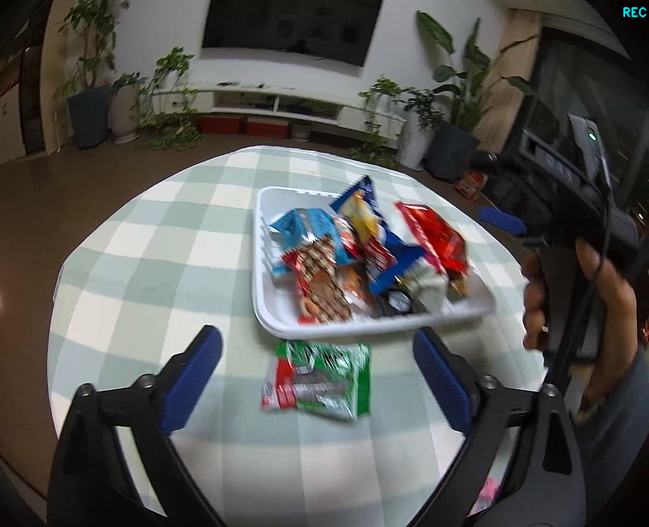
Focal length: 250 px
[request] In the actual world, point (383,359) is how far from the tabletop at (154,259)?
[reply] Around 23.7 cm, point to point.
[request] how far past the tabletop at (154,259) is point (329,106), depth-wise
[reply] My estimate is 151.4 cm.
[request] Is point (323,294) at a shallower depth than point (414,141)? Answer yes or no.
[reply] yes
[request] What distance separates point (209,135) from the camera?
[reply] It's about 167.2 cm away.
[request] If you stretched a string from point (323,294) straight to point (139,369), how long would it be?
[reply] 15.9 cm
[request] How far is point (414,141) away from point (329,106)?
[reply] Roughly 77.0 cm.
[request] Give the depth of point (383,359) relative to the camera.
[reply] Close to 19.2 cm.
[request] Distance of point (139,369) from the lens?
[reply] It's about 14.1 cm away.
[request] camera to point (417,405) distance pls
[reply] Roughly 16.6 cm from the viewpoint.
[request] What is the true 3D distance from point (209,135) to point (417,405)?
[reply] Around 207.6 cm.
